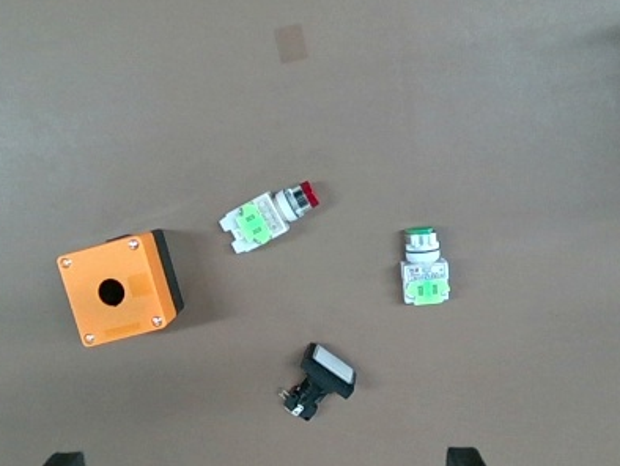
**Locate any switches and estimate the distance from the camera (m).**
(328, 370), 0.52 m

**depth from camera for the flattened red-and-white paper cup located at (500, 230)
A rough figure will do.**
I don't see any flattened red-and-white paper cup in this image.

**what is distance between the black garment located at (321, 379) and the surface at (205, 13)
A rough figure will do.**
This photo doesn't show any black garment.

